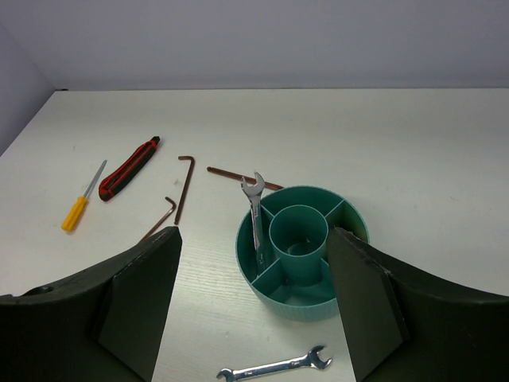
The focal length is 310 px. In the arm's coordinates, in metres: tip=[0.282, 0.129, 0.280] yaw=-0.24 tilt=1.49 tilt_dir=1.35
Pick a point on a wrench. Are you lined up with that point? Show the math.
Wrench: at (312, 361)
Going straight down, the gripper lands at: (300, 343)
Gap right in the image ~ 0.011 m
Gap up in the image ~ -0.021 m
Image right, in the arm's axes = (cos(yaw), sin(yaw)) = (cos(-0.24), sin(-0.24)) = (0.971, -0.238)
Image up, in the arm's axes = (-sin(yaw), cos(yaw)) = (0.238, 0.971)
Move = gap right * image right + gap up * image up = 0.011 * (0.971, -0.238) + (-0.021) * (0.238, 0.971) = (0.006, -0.023) m
New position = tip + move = (0.282, 0.129) + (0.006, -0.023) = (0.288, 0.106) m
Distance to move = sqrt(0.006**2 + (-0.023)**2) = 0.024 m
Lined up (within 0.02 m)? 0.024 >= 0.02, so no
